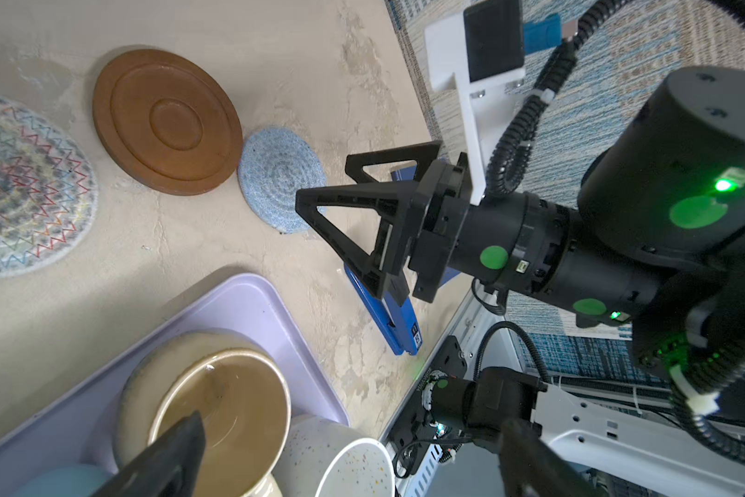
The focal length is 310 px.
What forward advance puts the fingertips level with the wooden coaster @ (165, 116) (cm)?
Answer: 20.6
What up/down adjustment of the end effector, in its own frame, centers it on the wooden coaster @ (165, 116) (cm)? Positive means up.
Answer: 7.2
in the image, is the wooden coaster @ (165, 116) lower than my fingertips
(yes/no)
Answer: No
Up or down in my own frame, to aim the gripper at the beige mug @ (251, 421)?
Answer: down
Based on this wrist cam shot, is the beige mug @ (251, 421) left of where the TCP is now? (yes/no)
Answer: Yes
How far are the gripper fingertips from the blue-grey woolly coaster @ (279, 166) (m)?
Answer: 0.275
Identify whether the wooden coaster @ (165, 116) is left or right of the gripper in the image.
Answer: left
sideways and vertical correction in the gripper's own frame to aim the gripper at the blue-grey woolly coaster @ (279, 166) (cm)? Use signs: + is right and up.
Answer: [-7.5, 2.4]
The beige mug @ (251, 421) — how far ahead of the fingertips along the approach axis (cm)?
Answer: 8.6
